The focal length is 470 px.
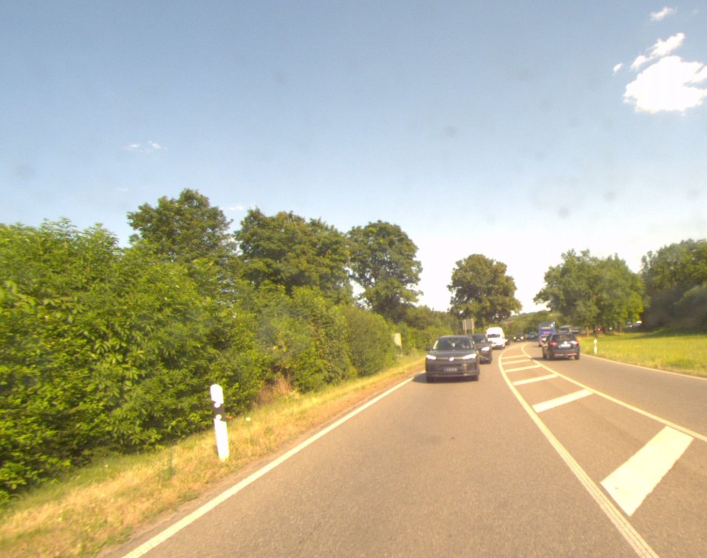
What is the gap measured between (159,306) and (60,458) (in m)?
2.46

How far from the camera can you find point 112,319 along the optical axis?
7231 mm

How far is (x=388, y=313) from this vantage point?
195ft

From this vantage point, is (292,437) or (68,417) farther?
(292,437)

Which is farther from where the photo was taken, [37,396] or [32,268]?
[32,268]

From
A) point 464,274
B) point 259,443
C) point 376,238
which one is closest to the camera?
point 259,443

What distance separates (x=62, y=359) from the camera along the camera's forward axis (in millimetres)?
7165

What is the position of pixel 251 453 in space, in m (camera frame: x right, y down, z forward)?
(-1.41, 2.55, 7.06)

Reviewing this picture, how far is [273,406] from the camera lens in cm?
1327

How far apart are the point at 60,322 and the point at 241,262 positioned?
43032 millimetres

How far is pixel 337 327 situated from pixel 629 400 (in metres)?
11.2

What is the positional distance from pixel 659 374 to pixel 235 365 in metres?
13.8

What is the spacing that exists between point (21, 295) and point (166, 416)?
2.41 m

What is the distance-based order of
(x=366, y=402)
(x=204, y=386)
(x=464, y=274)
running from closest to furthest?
1. (x=204, y=386)
2. (x=366, y=402)
3. (x=464, y=274)

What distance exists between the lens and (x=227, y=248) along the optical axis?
167ft

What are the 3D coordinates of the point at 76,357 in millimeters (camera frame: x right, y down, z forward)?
(-3483, 1092, 7067)

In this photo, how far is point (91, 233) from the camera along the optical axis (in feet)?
27.3

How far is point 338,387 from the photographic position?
17.4 m

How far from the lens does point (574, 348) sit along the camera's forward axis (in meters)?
22.1

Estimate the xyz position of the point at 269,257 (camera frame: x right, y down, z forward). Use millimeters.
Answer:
(-8258, -2002, 54800)

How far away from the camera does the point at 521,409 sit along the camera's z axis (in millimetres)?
9582

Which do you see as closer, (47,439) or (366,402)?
(47,439)

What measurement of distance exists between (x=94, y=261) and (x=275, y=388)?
7.37 meters
